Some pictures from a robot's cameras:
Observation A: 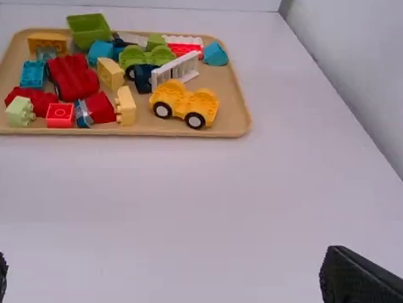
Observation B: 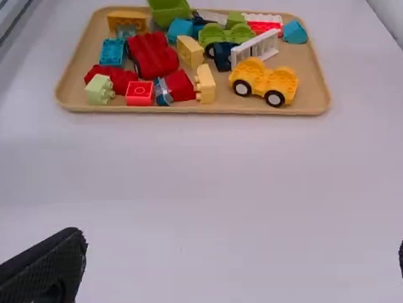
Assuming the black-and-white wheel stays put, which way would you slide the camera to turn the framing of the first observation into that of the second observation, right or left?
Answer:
left
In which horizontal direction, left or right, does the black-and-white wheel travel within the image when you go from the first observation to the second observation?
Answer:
right
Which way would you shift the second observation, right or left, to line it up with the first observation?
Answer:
left
